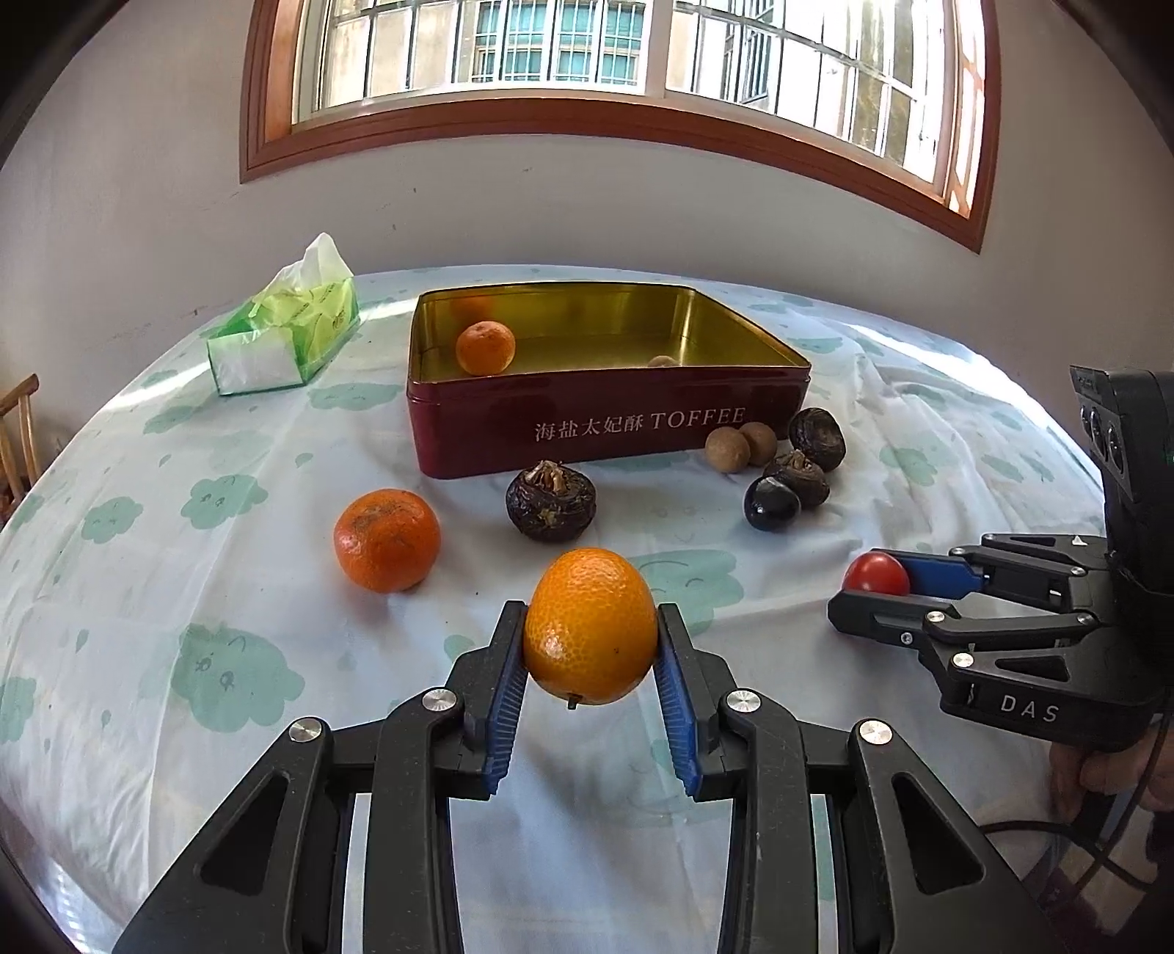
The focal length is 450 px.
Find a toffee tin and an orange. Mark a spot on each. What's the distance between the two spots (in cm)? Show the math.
Toffee tin: at (608, 434), depth ≈ 23.0 cm
Orange: at (591, 624), depth ≈ 9.9 cm
Gap in the image plane ≈ 6.2 cm
Depth gap = 23.0 − 9.9 = 13.1 cm
Straight-line distance = √(gap in the image plane² + depth gap²) = √(6.2² + 13.1²) = 14.5 cm
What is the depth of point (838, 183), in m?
0.578
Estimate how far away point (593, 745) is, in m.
0.125
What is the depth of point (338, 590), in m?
0.158
